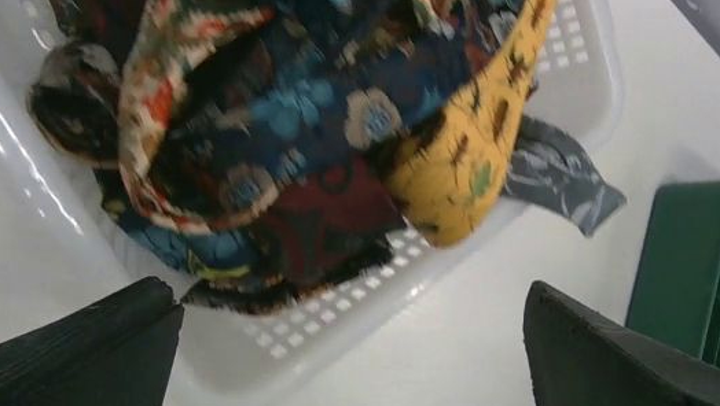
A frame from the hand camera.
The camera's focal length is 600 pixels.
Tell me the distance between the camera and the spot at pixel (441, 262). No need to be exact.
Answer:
33 centimetres
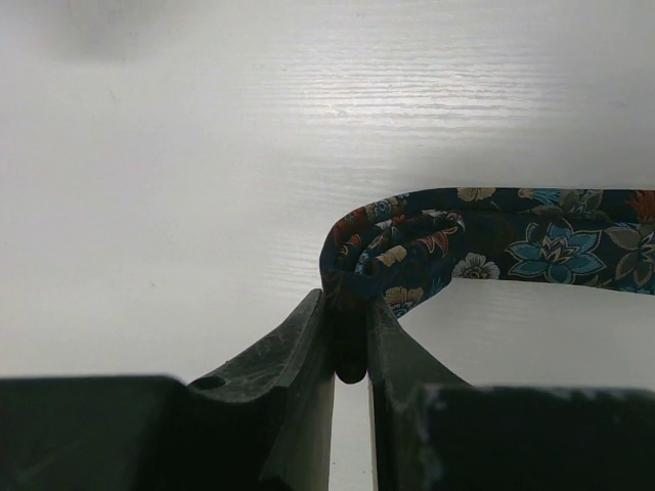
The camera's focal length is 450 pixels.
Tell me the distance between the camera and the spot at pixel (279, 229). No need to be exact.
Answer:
24 centimetres
